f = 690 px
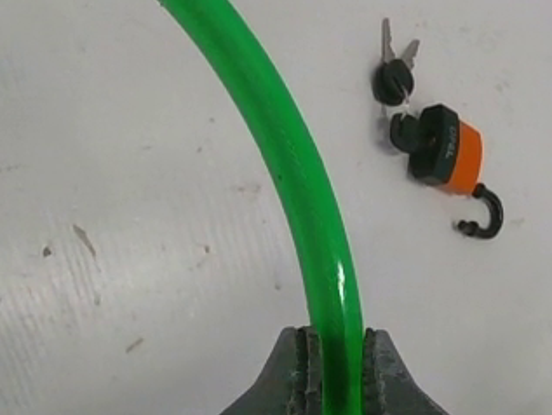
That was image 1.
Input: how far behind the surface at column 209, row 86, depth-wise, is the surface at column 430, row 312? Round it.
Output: 6 cm
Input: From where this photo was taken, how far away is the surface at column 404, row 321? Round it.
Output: 39 cm
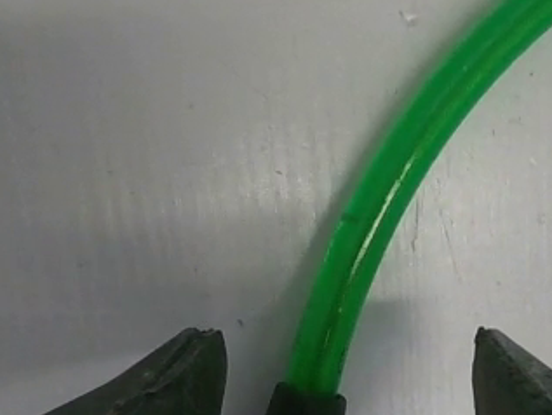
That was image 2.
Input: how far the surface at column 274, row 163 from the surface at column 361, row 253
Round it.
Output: 3 cm
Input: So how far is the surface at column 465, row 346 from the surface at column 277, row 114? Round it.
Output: 8 cm
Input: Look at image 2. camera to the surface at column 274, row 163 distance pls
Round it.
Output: 16 cm
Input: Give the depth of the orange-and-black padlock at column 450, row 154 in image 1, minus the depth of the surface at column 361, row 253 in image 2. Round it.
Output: 24 cm
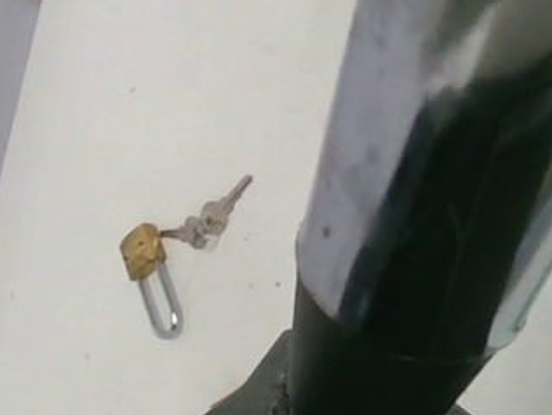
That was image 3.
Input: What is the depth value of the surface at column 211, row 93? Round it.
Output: 42 cm
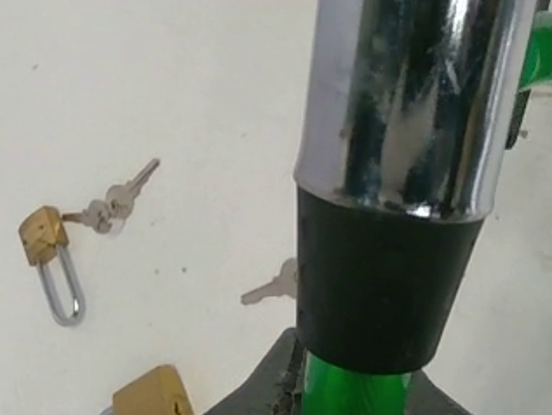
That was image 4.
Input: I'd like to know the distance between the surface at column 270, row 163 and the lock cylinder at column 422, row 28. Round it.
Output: 29 cm
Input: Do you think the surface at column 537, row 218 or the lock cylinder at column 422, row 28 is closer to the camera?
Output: the lock cylinder at column 422, row 28
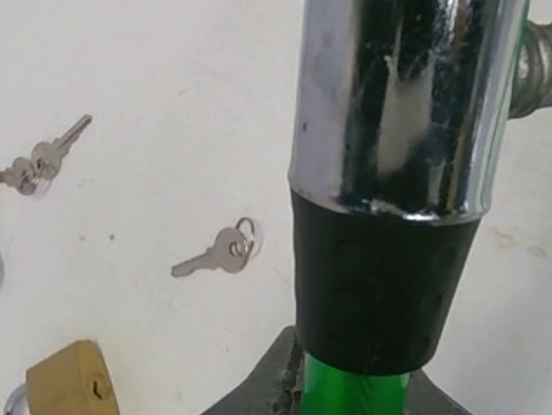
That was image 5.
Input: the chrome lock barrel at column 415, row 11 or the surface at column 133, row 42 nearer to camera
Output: the chrome lock barrel at column 415, row 11
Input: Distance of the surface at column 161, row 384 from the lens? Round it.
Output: 32 cm
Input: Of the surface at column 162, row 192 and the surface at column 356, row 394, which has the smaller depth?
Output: the surface at column 356, row 394
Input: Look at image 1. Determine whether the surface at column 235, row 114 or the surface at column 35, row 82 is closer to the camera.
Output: the surface at column 35, row 82
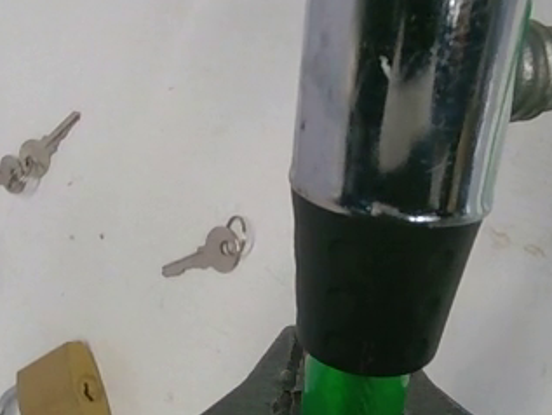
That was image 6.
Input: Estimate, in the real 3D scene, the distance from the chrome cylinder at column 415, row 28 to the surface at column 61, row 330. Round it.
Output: 32 cm
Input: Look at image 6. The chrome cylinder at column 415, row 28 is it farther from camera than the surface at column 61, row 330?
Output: no
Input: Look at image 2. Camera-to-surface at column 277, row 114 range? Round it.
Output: 16 cm
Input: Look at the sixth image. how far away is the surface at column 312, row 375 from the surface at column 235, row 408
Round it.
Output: 2 cm
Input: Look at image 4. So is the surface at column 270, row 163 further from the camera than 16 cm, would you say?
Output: yes
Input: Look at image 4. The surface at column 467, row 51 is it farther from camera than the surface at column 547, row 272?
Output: no
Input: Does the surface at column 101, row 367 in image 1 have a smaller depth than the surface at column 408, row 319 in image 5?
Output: no
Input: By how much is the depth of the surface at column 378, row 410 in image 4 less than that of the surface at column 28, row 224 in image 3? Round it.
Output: 48 cm
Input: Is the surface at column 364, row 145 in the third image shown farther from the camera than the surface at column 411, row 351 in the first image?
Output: no
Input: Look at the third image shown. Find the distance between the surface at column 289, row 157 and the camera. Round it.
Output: 38 cm
